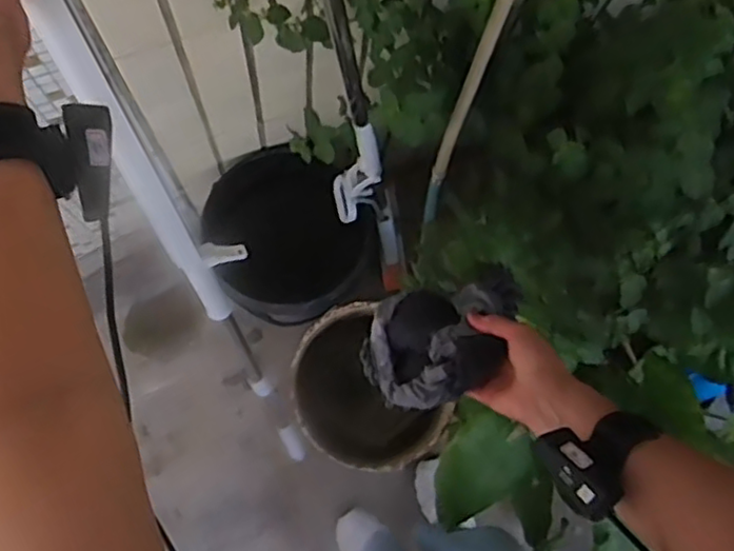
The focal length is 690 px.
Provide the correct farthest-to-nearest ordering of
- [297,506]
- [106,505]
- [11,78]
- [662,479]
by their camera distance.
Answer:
[297,506] → [662,479] → [11,78] → [106,505]

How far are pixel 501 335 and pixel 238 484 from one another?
3.143 feet

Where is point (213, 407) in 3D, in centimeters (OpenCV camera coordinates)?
(-32.9, 28.1, 145.6)

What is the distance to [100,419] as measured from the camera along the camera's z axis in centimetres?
33.9

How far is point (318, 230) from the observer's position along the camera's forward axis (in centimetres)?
129.5

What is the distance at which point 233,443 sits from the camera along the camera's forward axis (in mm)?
1449

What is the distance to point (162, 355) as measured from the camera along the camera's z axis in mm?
1642

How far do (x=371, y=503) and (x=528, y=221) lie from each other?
74.3 cm

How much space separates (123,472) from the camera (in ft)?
1.098

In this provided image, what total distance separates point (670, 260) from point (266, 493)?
923 mm

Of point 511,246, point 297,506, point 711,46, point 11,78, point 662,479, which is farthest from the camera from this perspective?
point 297,506

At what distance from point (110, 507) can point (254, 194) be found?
976mm

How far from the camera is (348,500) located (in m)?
1.384

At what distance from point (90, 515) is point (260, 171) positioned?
97.5 cm

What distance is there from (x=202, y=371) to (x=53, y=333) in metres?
1.137

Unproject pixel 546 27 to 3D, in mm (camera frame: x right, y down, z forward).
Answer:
(210, -293, 830)

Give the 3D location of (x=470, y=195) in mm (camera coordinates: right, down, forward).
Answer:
(154, -121, 1052)

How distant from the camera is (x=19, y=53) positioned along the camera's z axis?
1.383 ft

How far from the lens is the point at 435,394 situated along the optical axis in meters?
0.724

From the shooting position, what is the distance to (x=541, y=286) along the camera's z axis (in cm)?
103.9

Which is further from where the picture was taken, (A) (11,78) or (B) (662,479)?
(B) (662,479)

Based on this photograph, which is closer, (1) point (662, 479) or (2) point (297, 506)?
(1) point (662, 479)

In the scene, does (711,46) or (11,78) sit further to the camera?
(711,46)
